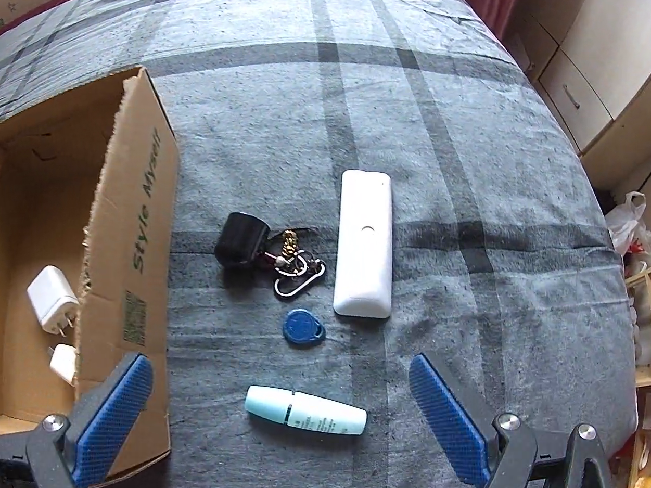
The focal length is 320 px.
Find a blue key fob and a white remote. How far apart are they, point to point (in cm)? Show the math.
Blue key fob: pixel (301, 324), depth ≈ 24.6 cm
White remote: pixel (365, 243), depth ≈ 25.8 cm
Offset across the image ≈ 8.4 cm
Depth offset = 25.8 - 24.6 = 1.2 cm
Total distance = √(offset across the image² + depth offset²) = √(8.4² + 1.2²) = 8.5 cm
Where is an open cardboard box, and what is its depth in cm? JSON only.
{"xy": [132, 234], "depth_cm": 20.0}
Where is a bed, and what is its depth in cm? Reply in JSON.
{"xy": [470, 161], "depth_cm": 30.0}
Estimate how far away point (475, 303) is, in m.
0.24
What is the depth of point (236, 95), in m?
0.35
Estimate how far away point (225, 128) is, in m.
0.33
